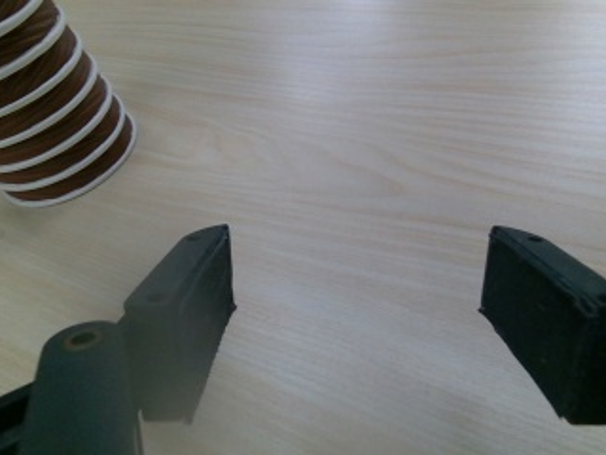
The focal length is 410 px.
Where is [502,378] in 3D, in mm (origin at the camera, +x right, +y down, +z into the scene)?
(69, 52, 139)

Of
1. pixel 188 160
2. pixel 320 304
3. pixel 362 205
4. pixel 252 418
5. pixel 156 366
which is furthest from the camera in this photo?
pixel 188 160

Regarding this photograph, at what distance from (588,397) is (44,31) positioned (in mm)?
250

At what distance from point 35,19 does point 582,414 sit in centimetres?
25.2

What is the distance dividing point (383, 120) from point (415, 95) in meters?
0.028

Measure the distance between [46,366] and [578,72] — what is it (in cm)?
27.1

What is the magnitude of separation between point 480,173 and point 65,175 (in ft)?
0.721

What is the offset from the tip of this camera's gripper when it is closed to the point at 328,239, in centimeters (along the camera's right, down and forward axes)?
(-0.2, -0.1, 7.7)

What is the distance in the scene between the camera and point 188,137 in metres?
0.257

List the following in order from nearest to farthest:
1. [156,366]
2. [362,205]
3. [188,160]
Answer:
1. [156,366]
2. [362,205]
3. [188,160]

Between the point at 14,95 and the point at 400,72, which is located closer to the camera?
the point at 14,95

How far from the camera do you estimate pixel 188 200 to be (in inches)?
8.80

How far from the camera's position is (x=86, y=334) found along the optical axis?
67 mm

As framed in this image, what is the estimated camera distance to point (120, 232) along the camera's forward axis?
220 millimetres

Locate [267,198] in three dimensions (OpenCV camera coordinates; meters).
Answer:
(-0.018, -0.015, 0.212)

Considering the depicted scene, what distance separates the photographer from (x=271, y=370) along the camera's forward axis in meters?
0.158

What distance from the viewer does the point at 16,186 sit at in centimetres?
23.3

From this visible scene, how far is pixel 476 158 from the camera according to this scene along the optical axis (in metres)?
0.199

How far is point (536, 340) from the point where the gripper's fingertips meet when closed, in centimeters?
4.8

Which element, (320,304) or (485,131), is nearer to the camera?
(320,304)

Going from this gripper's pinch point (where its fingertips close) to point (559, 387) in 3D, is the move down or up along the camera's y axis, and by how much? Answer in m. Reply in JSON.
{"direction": "down", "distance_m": 0.024}

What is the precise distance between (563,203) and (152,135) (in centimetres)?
23.3

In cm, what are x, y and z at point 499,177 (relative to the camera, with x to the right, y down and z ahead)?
(9.3, -2.4, 19.0)

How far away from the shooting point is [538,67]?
230mm

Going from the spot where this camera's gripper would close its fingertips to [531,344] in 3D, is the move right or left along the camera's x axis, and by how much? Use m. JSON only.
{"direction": "right", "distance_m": 0.034}

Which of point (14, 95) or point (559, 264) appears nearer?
point (559, 264)

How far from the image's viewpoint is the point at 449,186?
0.631 feet
